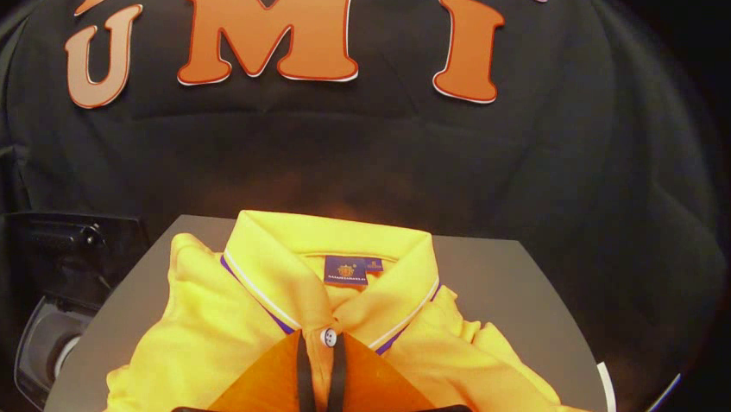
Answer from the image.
If you measured from the camera, how much farther would pixel (x=280, y=66) be than pixel (x=512, y=263), in centimetres? A rough figure will do. Number only. 22
Say the depth of the grey table near (x=513, y=281). Give it in centimetres. A rough figure will do. Number only. 25
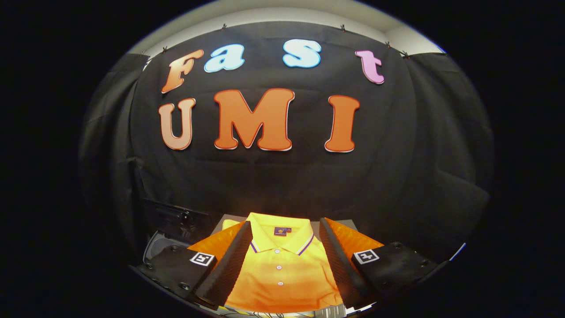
Say the depth of the dark open lid near (x=176, y=217). Give it in centimetres. A rough figure will do. Number only. 38
